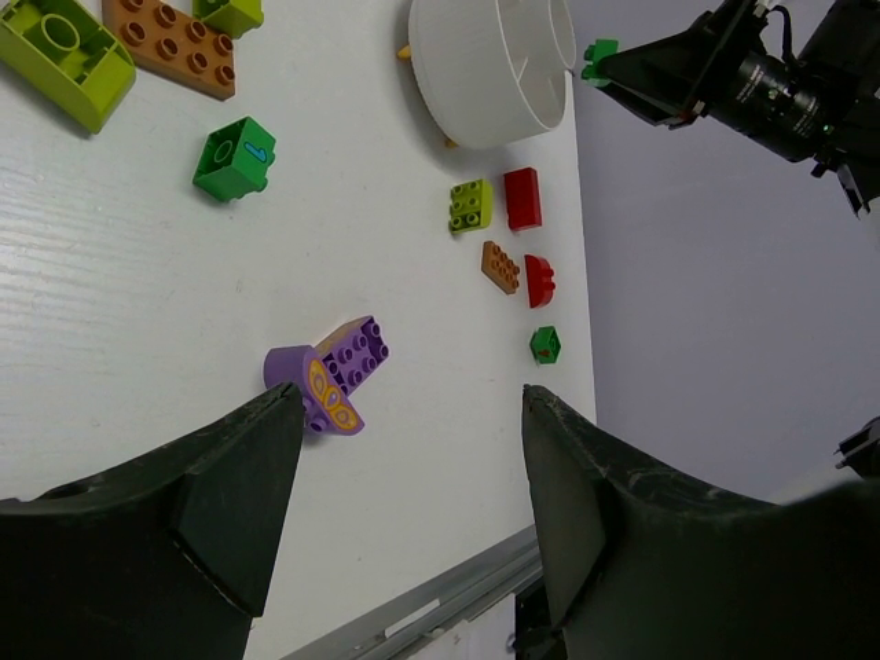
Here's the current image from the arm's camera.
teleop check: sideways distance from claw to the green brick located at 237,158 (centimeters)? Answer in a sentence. The lateral offset of the green brick located at 237,158 from the gripper fingertips is 8.8 cm to the left.
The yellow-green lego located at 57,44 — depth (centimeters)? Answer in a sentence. The camera's distance to the yellow-green lego located at 57,44 comes out to 20.4 cm.
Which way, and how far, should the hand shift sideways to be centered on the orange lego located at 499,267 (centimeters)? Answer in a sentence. To be in line with the orange lego located at 499,267, the fingertips should slide 7.4 cm to the right.
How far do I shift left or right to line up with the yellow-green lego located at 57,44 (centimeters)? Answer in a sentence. Laterally, the yellow-green lego located at 57,44 lies away from the gripper tips by 13.8 cm to the left.
